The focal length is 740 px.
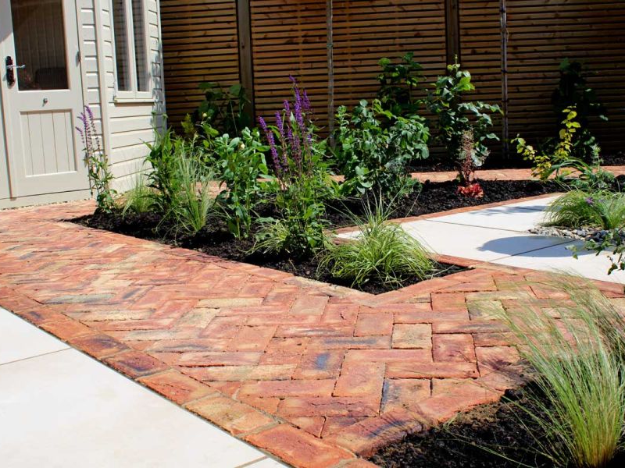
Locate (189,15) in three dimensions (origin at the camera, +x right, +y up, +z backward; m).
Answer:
(-1.74, 3.10, -10.43)

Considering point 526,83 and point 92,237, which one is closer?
point 92,237

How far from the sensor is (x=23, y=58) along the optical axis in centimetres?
734

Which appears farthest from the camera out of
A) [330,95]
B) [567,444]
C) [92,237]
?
[330,95]

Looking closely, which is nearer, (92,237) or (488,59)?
(92,237)

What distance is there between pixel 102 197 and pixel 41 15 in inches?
90.7

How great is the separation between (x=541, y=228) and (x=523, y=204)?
1247 mm

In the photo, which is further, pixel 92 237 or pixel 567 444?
pixel 92 237

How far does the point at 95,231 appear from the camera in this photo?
6.04m

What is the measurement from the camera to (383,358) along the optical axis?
9.75 ft

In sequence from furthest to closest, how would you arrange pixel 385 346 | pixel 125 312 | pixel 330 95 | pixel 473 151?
1. pixel 330 95
2. pixel 473 151
3. pixel 125 312
4. pixel 385 346

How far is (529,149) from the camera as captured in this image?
741 cm

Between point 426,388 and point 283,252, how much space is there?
7.69ft

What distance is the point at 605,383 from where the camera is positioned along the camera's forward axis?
2.11 m

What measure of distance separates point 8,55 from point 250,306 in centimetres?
480

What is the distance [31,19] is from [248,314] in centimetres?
516

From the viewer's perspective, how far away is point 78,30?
7.70m

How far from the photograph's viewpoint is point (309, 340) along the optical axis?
3227mm

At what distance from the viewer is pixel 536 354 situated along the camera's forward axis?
2.23 m

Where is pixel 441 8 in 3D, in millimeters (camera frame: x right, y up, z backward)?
(1795, 3129, -10219)

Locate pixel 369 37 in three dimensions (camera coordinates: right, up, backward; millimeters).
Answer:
(796, 2772, -10348)

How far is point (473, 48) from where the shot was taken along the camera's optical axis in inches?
403

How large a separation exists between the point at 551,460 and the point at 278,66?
8.98 m
